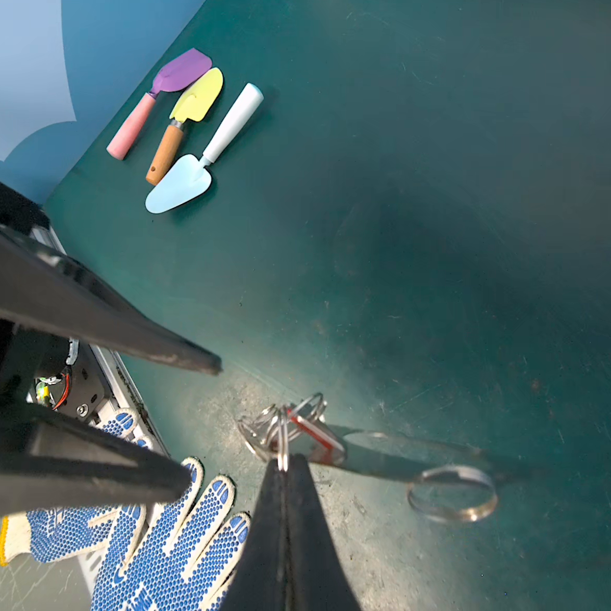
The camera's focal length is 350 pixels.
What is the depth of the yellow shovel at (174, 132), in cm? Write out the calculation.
Physical size ~ 18.5 cm
Edges: (146, 178), (216, 68)
Size in pixels = sqrt((216 - 146)**2 + (178 - 68)**2) = 130 px
Distance = focal length * physical size / size in pixels = 350 * 18.5 / 130 = 49.8 cm
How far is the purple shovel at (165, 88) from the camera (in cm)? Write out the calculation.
Physical size ~ 20.1 cm
Edges: (106, 149), (201, 52)
Size in pixels = sqrt((201 - 106)**2 + (149 - 52)**2) = 136 px
Distance = focal length * physical size / size in pixels = 350 * 20.1 / 136 = 51.7 cm
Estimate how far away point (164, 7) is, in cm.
58.5
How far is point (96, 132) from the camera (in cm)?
63.7
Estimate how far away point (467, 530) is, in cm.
25.6
